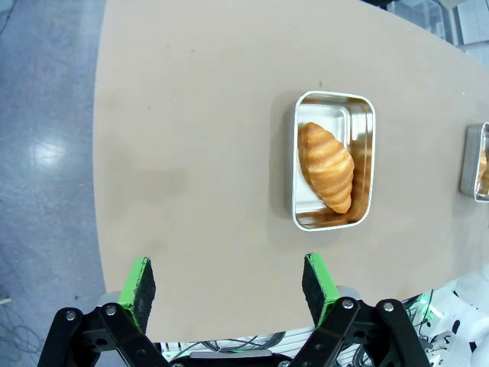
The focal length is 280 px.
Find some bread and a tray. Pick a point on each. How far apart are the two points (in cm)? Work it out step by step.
Bread: pixel (326, 164), depth ≈ 36.6 cm
Tray: pixel (472, 183), depth ≈ 46.0 cm
Offset across the image ≈ 39.9 cm
Depth offset = 46.0 - 36.6 = 9.4 cm
Straight-line distance = √(offset across the image² + depth offset²) = √(39.9² + 9.4²) = 41.0 cm
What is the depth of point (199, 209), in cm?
38.8
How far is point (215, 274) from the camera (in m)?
0.414
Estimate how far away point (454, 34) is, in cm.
147.1
